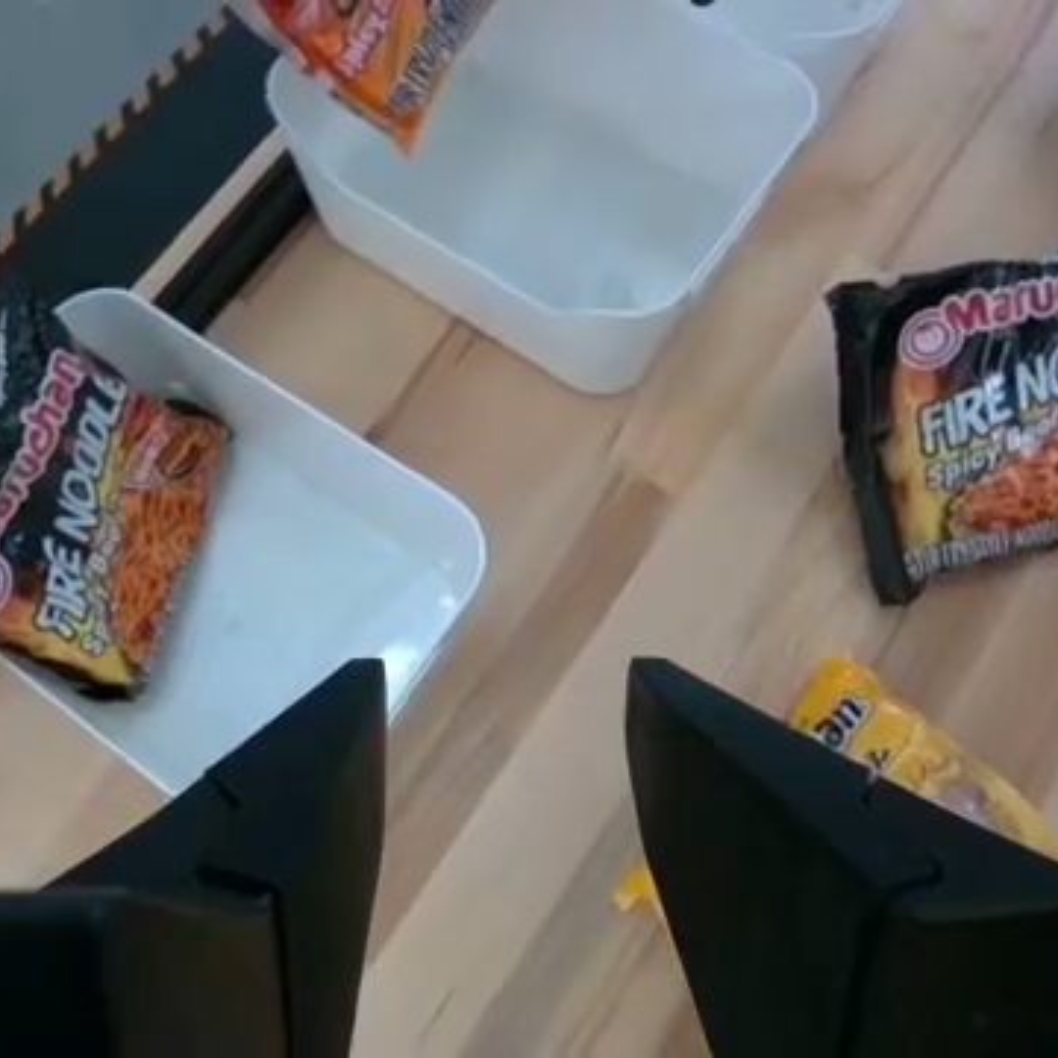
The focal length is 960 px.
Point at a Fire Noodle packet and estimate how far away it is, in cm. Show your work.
Pixel: (1006, 407)
Opposite edges: (967, 266), (1051, 545)
Apparent span = √((1051 - 967)² + (545 - 266)²) = 291 px
Real span ≈ 11.5 cm
Distance from the camera = focal length × real span / apparent span = 960 × 11.5 / 291 = 37.9 cm
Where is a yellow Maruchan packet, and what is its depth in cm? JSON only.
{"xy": [850, 709], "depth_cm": 35.0}
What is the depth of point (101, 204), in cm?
154.9
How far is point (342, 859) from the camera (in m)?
0.078
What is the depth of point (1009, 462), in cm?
36.8
